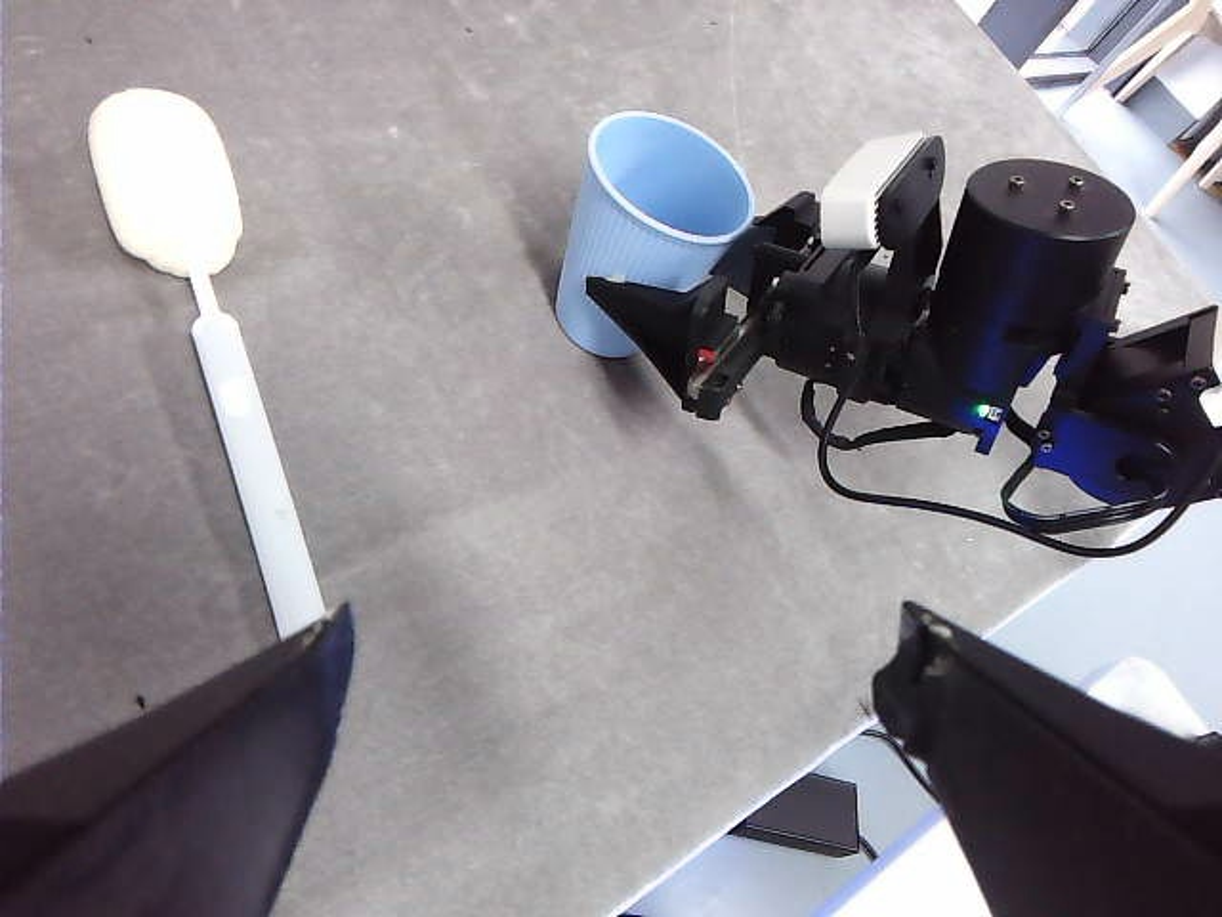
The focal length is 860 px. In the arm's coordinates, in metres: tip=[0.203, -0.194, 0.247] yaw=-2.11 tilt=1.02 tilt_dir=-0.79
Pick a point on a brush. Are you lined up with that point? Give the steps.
Brush: pixel (230, 381)
Where the gripper would land if lowered vertically: (378, 890)
Gap right in the picture ≈ -0.095 m
Gap up in the picture ≈ 0.184 m
Picture right, in the arm's axes = (cos(yaw), sin(yaw)) = (cos(-2.11), sin(-2.11)) = (-0.513, -0.858)
Picture up, in the arm's axes = (-sin(yaw), cos(yaw)) = (0.858, -0.513)
Move = gap right · picture right + gap up · picture up = -0.095 · (-0.513, -0.858) + 0.184 · (0.858, -0.513) = (0.207, -0.013) m
Target = tip + move = (0.203, -0.194) + (0.207, -0.013) = (0.410, -0.207) m
Distance to move = √(0.207² + (-0.013)²) = 0.207 m
Lined up (within 0.02 m)? 0.207 ≥ 0.02, so no
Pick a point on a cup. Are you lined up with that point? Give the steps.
Cup: pixel (640, 230)
Where the gripper would land if lowered vertically: (378, 890)
Gap right in the picture ≈ 0.058 m
Gap up in the picture ≈ 0.254 m
Picture right, in the arm's axes = (cos(yaw), sin(yaw)) = (cos(-2.11), sin(-2.11)) = (-0.513, -0.858)
Picture up, in the arm's axes = (-sin(yaw), cos(yaw)) = (0.858, -0.513)
Move = gap right · picture right + gap up · picture up = 0.058 · (-0.513, -0.858) + 0.254 · (0.858, -0.513) = (0.188, -0.180) m
Target = tip + move = (0.203, -0.194) + (0.188, -0.180) = (0.391, -0.374) m
Distance to move = √(0.188² + (-0.180)²) = 0.260 m
Lined up (within 0.02 m)? 0.260 ≥ 0.02, so no
